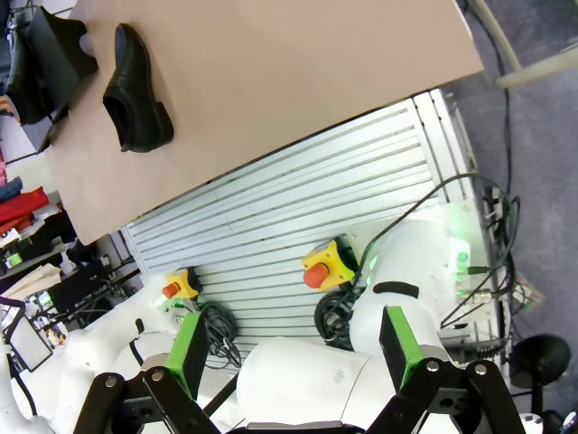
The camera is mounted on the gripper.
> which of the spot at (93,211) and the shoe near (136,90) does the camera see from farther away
spot at (93,211)
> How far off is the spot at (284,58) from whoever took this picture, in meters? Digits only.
0.410
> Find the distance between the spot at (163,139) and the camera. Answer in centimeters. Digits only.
54.6
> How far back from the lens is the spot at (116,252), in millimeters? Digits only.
2764
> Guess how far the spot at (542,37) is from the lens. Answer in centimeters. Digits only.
77.2
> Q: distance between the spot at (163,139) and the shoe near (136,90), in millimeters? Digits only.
103
